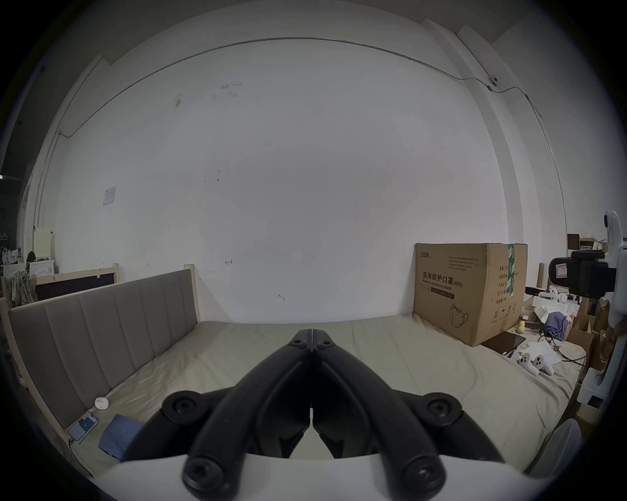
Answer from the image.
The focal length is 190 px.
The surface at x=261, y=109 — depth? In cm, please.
107.5 centimetres.

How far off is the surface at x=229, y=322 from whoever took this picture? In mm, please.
1092 millimetres.

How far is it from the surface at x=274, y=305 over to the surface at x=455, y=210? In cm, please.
154.1 centimetres.

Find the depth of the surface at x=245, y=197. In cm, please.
109.1 centimetres.

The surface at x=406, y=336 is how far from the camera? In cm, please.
84.1 centimetres.

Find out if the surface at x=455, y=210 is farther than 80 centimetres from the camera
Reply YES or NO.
YES.

